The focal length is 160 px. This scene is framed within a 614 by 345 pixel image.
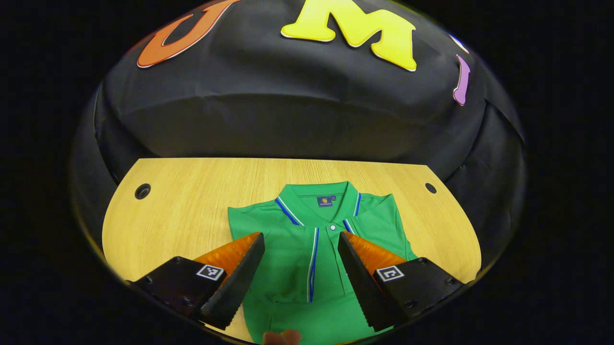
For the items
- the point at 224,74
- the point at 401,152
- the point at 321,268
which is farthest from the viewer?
the point at 401,152

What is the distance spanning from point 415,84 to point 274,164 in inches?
17.48

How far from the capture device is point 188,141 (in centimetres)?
29.8

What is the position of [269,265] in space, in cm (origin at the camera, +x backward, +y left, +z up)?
(-17.9, 5.0, -14.3)

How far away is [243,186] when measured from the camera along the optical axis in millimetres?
294

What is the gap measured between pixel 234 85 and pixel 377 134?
14.61 inches

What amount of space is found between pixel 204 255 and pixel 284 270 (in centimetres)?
13.1

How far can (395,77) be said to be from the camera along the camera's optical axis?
0.24m

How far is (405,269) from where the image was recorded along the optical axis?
0.201 feet

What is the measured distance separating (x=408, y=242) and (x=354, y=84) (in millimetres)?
383

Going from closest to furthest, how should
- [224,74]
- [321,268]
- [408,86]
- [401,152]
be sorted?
[321,268]
[224,74]
[408,86]
[401,152]

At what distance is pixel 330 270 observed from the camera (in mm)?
178

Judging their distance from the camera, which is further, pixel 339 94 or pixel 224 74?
pixel 339 94

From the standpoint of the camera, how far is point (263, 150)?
14.40 inches

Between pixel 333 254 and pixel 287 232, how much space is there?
0.268 feet

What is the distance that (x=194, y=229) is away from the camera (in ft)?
0.63

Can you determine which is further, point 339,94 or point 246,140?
point 246,140

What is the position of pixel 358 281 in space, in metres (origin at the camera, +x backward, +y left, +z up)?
(-0.078, -0.037, -0.083)

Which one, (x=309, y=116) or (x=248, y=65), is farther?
(x=309, y=116)

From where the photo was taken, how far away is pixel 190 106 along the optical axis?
238mm

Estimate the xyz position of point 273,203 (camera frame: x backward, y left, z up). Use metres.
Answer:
(-0.269, 0.057, -0.056)

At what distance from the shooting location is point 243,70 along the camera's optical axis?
21.7cm

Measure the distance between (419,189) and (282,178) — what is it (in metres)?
0.40
